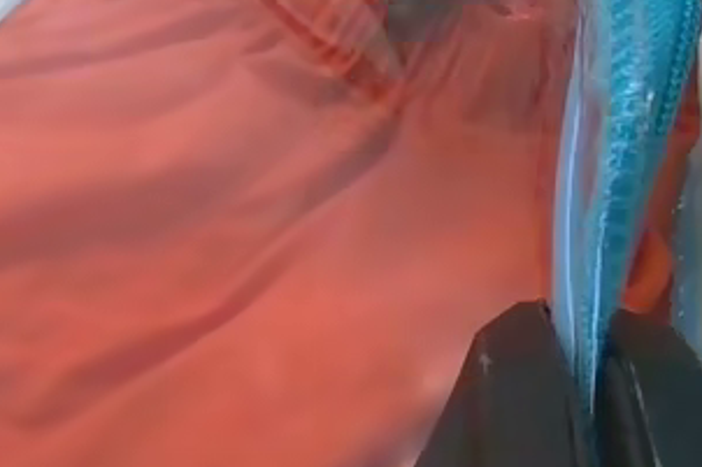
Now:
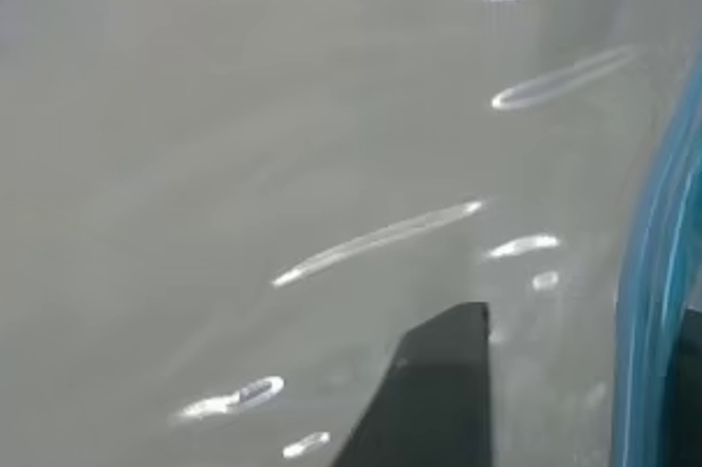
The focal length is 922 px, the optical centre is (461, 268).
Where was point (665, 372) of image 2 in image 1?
on the gripper
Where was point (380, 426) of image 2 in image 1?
on the gripper
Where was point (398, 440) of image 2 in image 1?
on the gripper
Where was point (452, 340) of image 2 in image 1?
on the gripper
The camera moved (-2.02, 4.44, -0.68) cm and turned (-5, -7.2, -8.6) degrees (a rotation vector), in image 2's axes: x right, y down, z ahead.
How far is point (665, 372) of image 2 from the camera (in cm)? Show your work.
Same point in image 1: it moves with the camera, so can't triangulate
Depth by eye ≈ 7.8 cm
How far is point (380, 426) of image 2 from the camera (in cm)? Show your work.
Same point in image 1: it moves with the camera, so can't triangulate
Depth by eye ≈ 7.0 cm
